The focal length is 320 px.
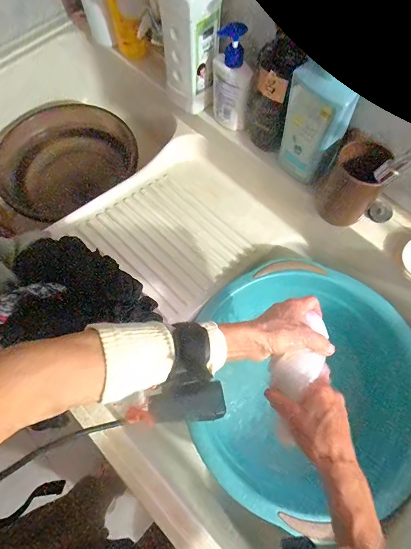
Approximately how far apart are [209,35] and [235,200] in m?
0.276

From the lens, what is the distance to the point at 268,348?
0.342m

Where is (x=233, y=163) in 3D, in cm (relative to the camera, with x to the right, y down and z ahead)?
(5.7, -22.2, 63.5)

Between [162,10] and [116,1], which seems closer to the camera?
[162,10]

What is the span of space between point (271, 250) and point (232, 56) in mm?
334

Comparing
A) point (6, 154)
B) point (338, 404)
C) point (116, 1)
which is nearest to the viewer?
point (338, 404)

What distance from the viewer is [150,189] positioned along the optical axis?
661 mm

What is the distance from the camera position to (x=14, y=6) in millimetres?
636

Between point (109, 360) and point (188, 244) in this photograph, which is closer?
point (109, 360)

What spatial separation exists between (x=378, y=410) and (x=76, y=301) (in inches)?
19.99

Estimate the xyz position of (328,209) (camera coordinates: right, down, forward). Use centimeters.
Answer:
(20.4, -10.7, 52.8)

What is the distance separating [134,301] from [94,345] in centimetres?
25.3

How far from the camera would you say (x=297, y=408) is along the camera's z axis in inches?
13.73

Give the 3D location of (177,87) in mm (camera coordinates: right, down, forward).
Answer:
(-53, -351, 596)

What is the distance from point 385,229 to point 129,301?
0.436 meters

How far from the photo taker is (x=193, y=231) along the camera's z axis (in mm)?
623

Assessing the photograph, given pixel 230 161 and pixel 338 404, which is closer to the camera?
pixel 338 404

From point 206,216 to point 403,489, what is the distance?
53.7 cm

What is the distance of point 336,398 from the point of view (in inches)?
13.74

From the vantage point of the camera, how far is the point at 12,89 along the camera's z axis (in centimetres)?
74.2

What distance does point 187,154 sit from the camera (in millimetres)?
656

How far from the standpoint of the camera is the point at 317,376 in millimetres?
365

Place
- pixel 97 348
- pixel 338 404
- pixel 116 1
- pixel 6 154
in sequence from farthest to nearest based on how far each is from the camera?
pixel 6 154, pixel 116 1, pixel 338 404, pixel 97 348
